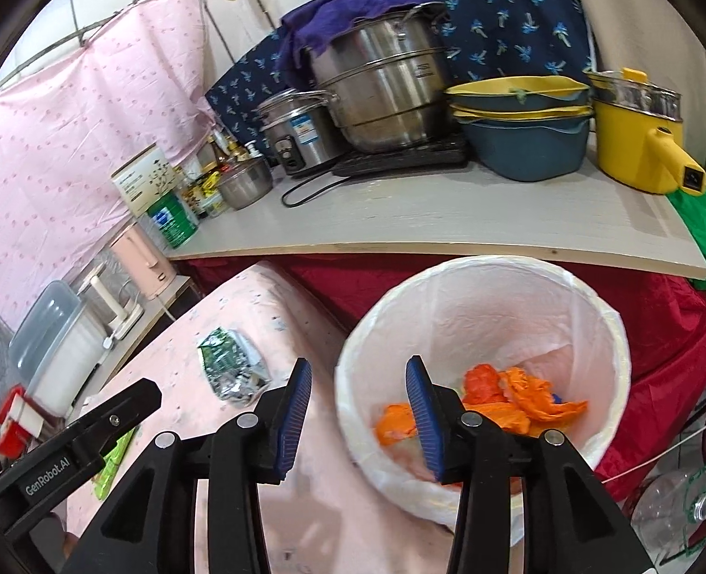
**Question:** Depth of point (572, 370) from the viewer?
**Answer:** approximately 224 mm

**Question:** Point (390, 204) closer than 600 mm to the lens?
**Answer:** yes

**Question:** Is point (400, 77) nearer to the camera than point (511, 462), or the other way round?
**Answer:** point (511, 462)

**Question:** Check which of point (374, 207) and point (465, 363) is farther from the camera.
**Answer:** point (374, 207)

